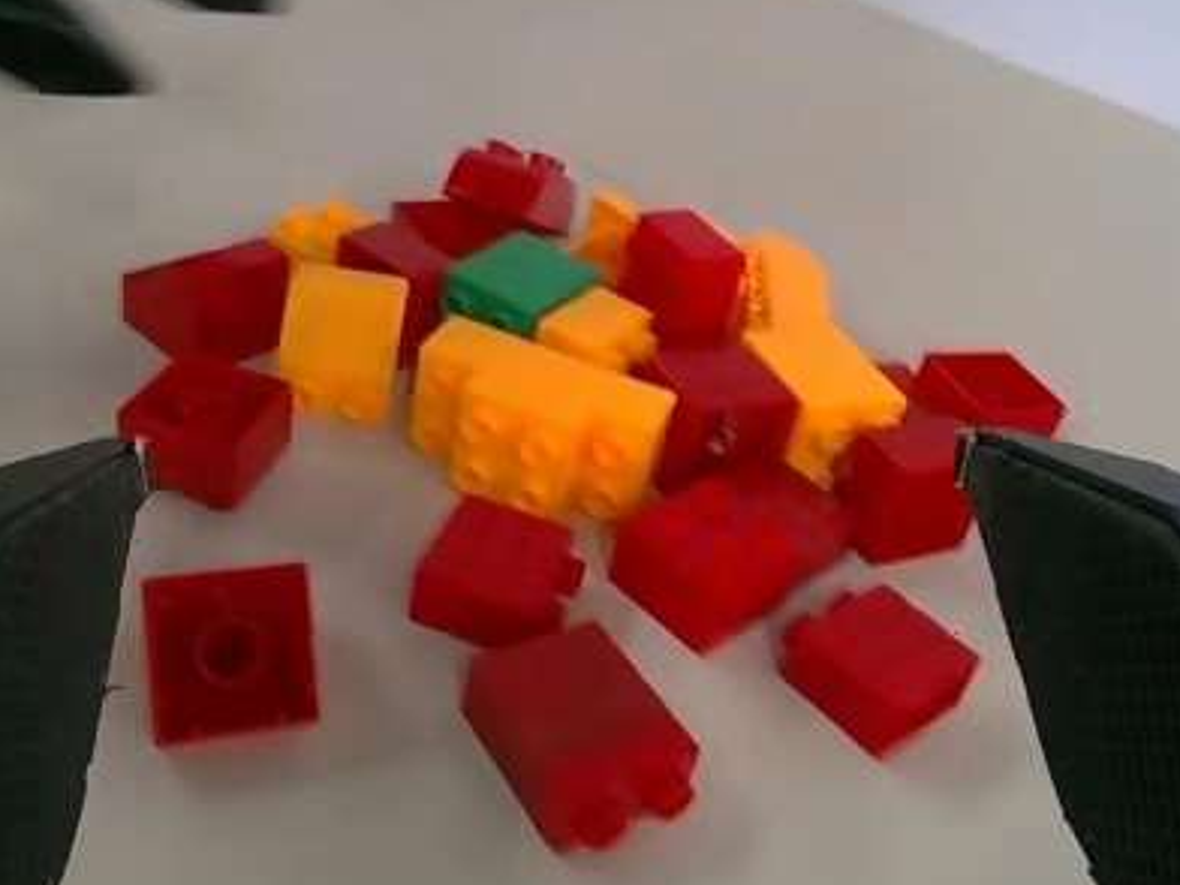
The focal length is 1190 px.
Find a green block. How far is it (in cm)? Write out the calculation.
Position in the image: (516, 281)
Edge pixels: (458, 264), (570, 298)
Apparent size = sqrt((570 - 458)^2 + (298 - 264)^2) = 117 px
True size: about 3.3 cm
Distance = focal length * true size / apparent size = 1190 * 3.3 / 117 = 33.6 cm
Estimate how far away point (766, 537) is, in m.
0.276
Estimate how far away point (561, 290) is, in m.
0.336
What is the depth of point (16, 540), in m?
0.076
